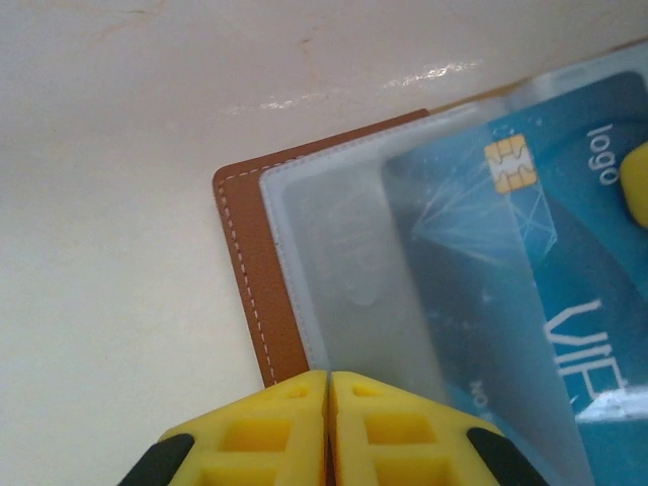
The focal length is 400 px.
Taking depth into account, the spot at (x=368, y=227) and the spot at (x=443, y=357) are 3.4 centimeters apart.
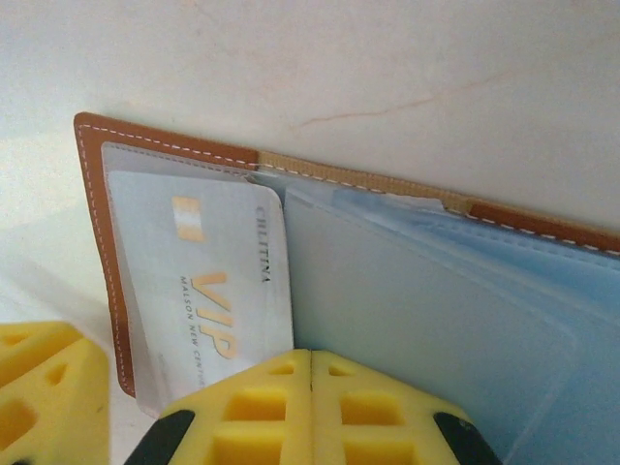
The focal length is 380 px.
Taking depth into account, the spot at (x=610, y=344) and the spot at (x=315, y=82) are 6.9 centimeters apart.
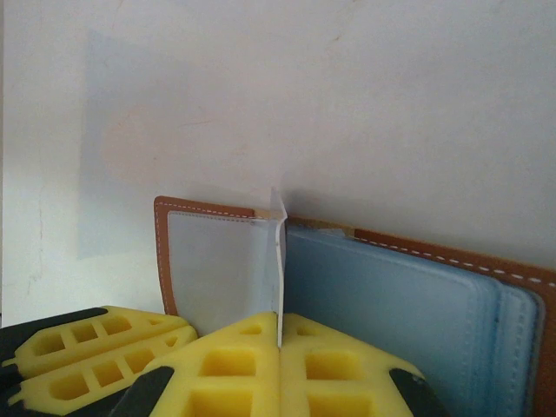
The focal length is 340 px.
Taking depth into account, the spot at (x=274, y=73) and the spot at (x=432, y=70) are 5.7 centimeters apart.
